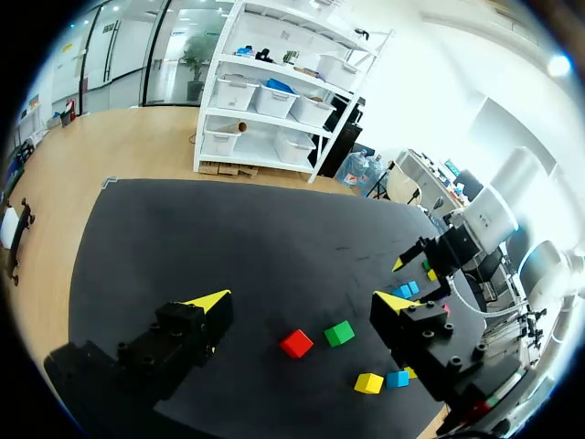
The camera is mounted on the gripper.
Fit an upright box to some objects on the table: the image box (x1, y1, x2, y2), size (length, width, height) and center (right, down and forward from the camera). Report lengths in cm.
1. green cube: [324, 321, 355, 347]; [3.5, 3.0, 2.9]; [6.7, 17.8, 25.2] cm

